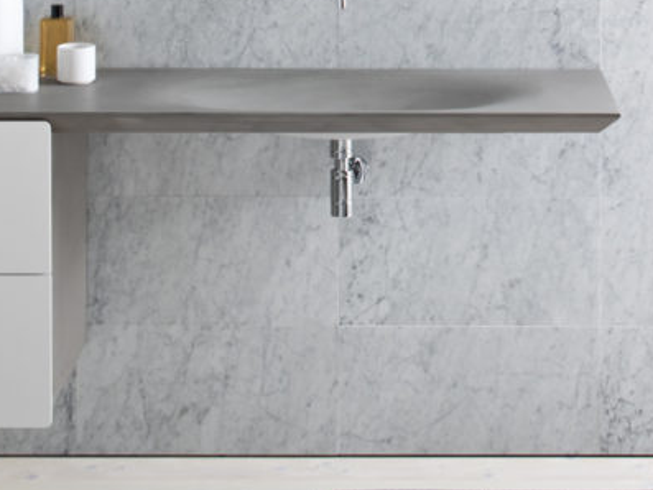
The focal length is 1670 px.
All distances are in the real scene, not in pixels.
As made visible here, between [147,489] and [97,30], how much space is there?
1.05 m

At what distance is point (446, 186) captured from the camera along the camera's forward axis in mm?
3908

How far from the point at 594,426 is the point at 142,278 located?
3.66 feet

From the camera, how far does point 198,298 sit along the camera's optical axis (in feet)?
12.9

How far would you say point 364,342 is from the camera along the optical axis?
3.95 metres

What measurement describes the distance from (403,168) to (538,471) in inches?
29.9

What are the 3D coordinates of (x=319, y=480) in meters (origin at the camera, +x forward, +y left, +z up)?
(3.81, 0.02, -0.53)

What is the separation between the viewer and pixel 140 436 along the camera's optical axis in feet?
13.0

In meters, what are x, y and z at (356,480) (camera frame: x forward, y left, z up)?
(3.82, -0.07, -0.53)

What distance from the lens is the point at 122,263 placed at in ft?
12.8

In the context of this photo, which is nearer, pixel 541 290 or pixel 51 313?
pixel 51 313

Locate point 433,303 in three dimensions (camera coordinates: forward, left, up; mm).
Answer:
(3945, -249, -136)

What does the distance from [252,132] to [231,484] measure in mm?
906

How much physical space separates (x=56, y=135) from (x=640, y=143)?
4.56 feet

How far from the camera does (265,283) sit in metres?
3.92

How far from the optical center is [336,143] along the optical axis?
3656 mm

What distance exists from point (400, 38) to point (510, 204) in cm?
46

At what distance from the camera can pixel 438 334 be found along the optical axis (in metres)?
3.96

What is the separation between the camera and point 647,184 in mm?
3922

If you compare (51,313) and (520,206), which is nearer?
(51,313)
